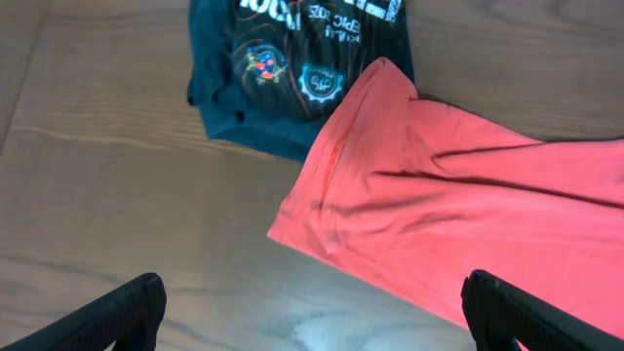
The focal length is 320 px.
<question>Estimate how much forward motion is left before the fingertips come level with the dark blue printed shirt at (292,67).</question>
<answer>About 29.6cm.</answer>
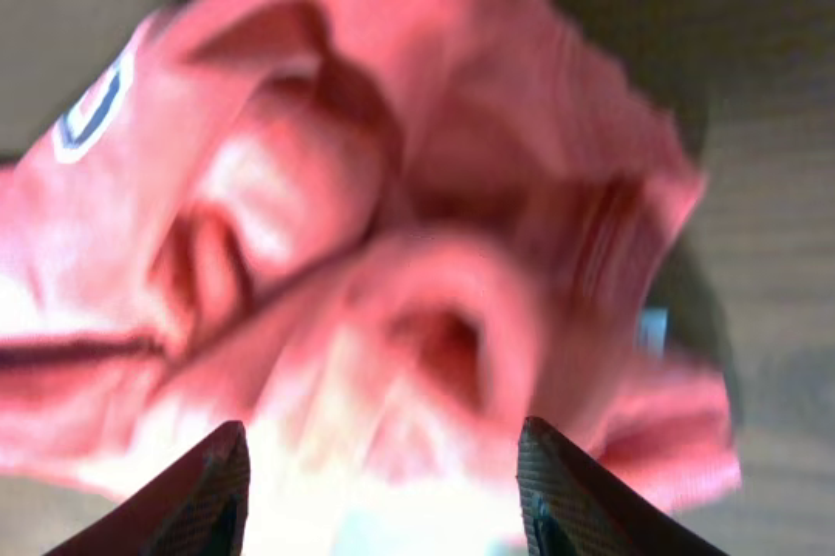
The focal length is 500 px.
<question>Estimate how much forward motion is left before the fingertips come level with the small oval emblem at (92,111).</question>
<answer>About 9.8cm.</answer>
